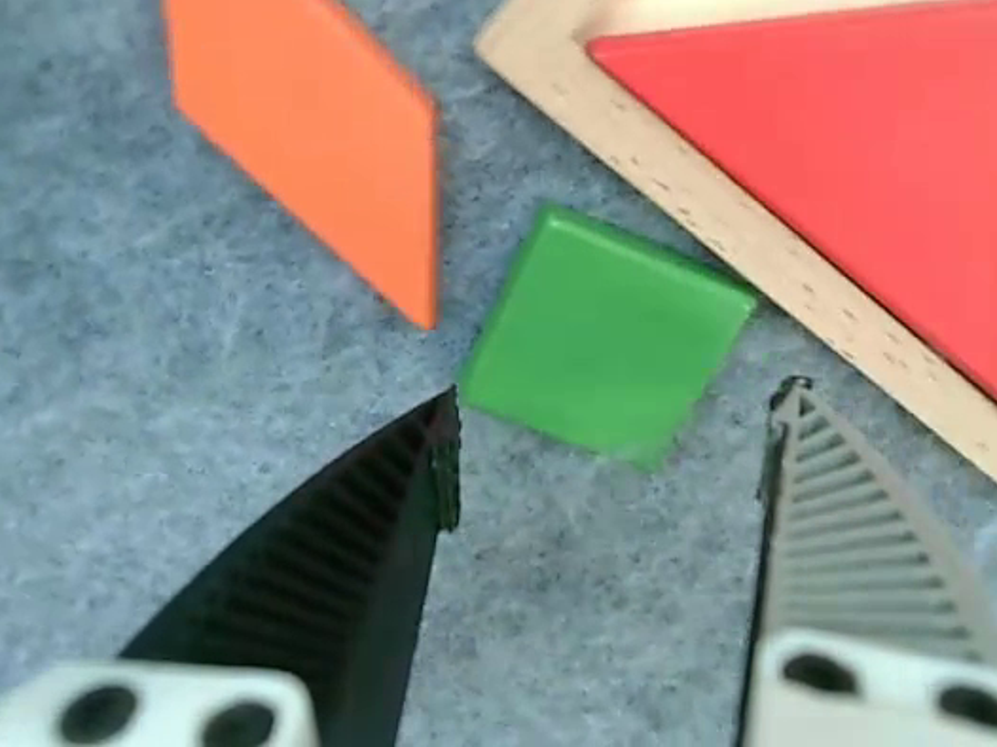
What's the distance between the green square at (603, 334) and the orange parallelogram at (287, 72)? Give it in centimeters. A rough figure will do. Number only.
6
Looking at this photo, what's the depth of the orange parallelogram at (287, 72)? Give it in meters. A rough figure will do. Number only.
0.12
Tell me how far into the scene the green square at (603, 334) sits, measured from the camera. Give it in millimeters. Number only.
133
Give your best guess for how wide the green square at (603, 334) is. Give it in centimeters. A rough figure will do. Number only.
4
